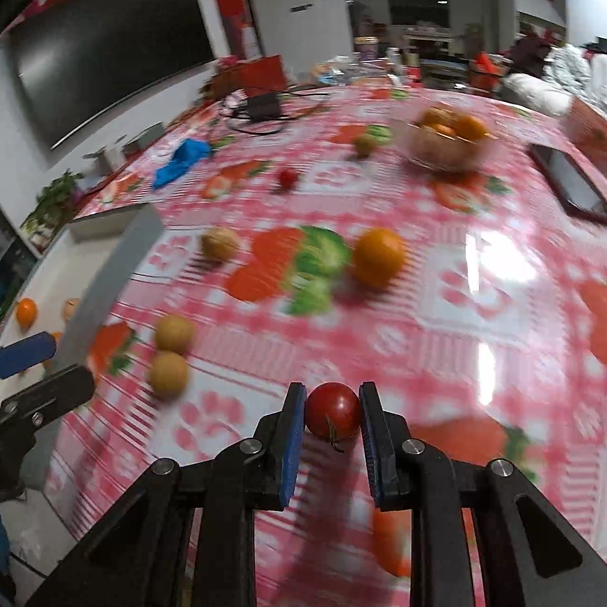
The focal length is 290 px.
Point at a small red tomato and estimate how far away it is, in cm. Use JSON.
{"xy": [333, 411], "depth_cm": 10.6}
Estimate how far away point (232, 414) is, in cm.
14.1
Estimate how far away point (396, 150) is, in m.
0.282
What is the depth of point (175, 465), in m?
0.065
